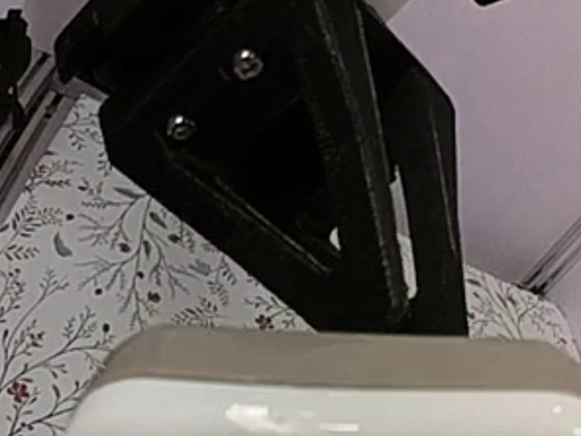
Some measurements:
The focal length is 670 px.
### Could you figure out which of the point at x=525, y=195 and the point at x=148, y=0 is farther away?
The point at x=525, y=195, it's more distant.

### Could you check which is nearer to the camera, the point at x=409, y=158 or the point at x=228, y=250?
The point at x=228, y=250 is in front.

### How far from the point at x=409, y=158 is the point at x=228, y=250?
Around 2.2in.

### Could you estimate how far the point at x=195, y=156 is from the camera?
Roughly 5.8in.

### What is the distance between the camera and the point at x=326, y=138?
About 5.0in from the camera.

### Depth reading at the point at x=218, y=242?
Its depth is about 5.5in.

